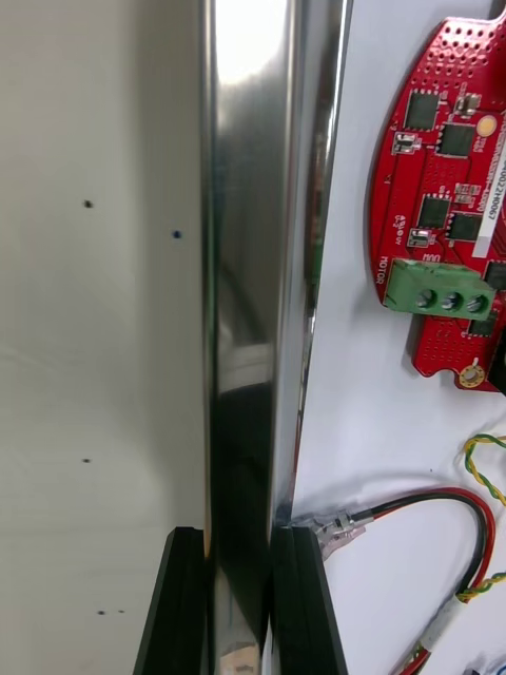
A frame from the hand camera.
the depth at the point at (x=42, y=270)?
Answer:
~115 mm
